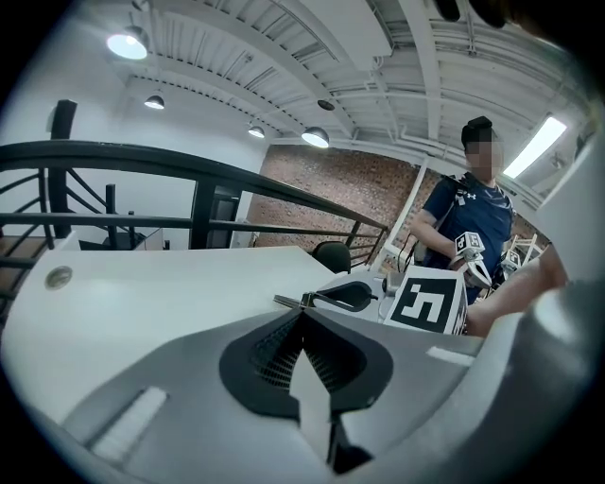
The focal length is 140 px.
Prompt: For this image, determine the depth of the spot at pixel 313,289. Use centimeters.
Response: Estimated at 38.1 cm.

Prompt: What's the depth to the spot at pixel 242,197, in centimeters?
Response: It's 557.6 cm away.

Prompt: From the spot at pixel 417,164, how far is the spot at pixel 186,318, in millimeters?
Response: Approximately 3651 mm.

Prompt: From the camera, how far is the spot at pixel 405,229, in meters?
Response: I'd estimate 2.498 m.

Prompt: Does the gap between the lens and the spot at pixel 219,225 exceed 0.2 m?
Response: Yep

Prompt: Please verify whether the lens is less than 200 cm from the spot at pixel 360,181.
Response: Nope

